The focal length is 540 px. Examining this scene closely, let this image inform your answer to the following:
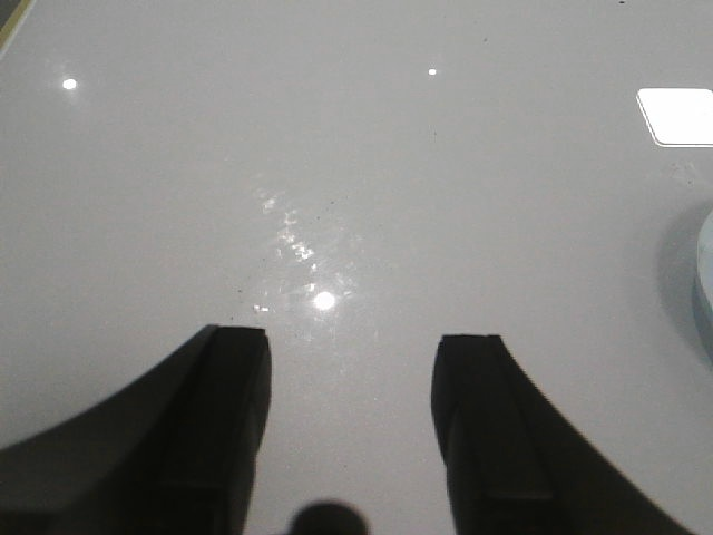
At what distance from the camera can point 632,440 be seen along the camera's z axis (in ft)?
1.027

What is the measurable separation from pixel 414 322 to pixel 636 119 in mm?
280

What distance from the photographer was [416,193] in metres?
0.425

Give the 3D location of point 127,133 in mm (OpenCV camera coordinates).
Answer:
(-196, -93, 468)

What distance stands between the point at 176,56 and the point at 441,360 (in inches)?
19.95

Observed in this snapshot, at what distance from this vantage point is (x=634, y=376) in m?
0.336

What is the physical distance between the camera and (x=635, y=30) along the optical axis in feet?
1.801

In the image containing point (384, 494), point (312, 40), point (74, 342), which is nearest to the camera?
point (384, 494)

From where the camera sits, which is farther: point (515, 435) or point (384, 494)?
point (384, 494)

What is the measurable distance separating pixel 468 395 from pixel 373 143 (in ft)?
1.247

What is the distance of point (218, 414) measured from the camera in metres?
0.089

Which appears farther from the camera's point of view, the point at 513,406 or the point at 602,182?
the point at 602,182

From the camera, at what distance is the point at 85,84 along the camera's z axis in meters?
0.507

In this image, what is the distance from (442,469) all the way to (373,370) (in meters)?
0.069

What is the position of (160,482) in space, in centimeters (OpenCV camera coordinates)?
(-2.7, 3.3, 7.6)

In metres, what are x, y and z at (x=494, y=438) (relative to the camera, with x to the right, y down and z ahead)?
(0.021, 0.030, 0.084)

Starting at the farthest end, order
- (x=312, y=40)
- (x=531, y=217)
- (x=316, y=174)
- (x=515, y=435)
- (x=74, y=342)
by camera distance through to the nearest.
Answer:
1. (x=312, y=40)
2. (x=316, y=174)
3. (x=531, y=217)
4. (x=74, y=342)
5. (x=515, y=435)

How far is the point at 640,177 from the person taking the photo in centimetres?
43.2

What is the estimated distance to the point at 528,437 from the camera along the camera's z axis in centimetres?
8.4

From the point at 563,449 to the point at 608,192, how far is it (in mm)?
385

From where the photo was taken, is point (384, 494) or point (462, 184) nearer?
point (384, 494)

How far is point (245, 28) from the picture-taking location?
558 millimetres

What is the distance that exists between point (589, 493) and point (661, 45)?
0.579 m
